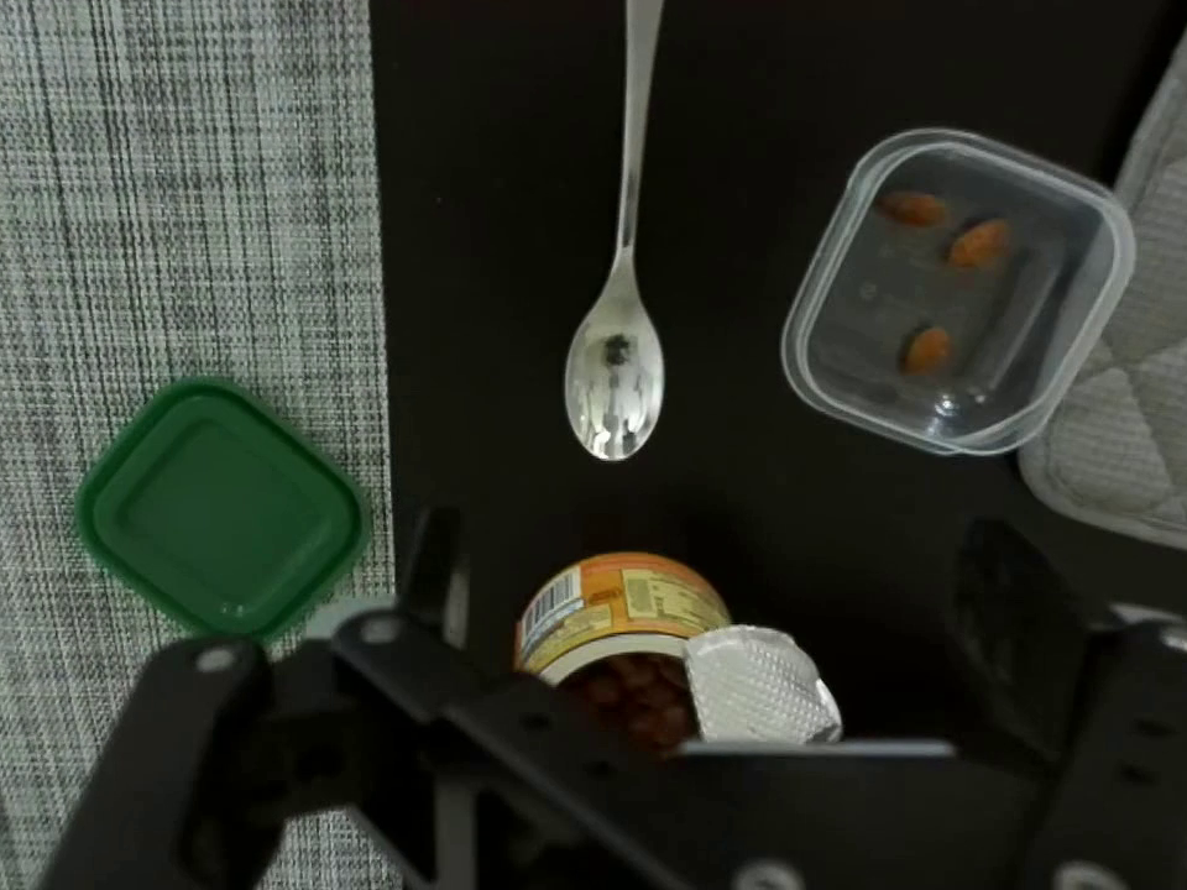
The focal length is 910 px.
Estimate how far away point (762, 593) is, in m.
0.344
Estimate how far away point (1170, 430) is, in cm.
31.5
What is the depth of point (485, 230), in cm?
30.2
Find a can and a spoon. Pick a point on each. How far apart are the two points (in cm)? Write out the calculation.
Can: at (625, 603), depth: about 29.7 cm
Spoon: at (613, 354), depth: about 30.8 cm
Gap in the image plane: about 8.3 cm
Depth gap = 30.8 - 29.7 = 1.1 cm
Distance = sqrt(gap in the image plane^2 + depth gap^2) = sqrt(8.3^2 + 1.1^2) = 8.4 cm
